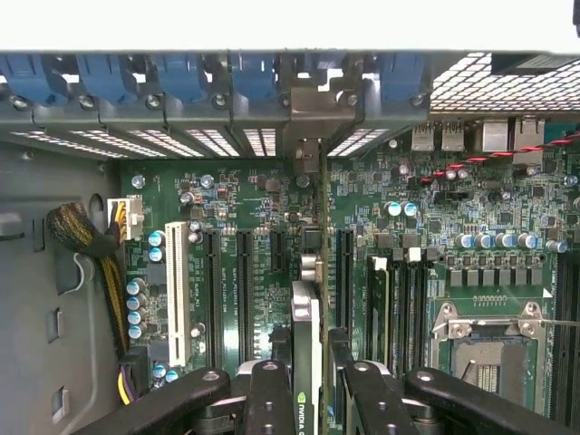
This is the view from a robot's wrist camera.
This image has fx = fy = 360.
[request] What's the range from the camera to the green motherboard at 273,195?
A: 22.1 centimetres B: 33.9 centimetres C: 79.3 centimetres D: 51.8 centimetres
[reply] A
[request] What's the range from the camera to the point at 144,302?
A: 11.0 centimetres B: 22.1 centimetres C: 44.6 centimetres D: 89.7 centimetres
[reply] B
[request] What's the range from the camera to the point at 413,50?
A: 3.6 centimetres B: 13.9 centimetres C: 7.1 centimetres
[reply] C
[request] What's the range from the camera to the point at 323,62?
A: 22.4 centimetres B: 10.4 centimetres C: 2.3 centimetres D: 4.9 centimetres
[reply] B
[request] What's the range from the camera to the point at 53,66?
A: 21.0 centimetres B: 94.3 centimetres C: 9.9 centimetres D: 44.5 centimetres
[reply] C
[request] What's the range from the camera to the point at 24,234?
A: 27.2 centimetres B: 14.5 centimetres
[reply] B
[request] Depth to the point at 97,151, please.
A: 53.2 centimetres B: 9.9 centimetres C: 17.4 centimetres D: 30.4 centimetres
[reply] C
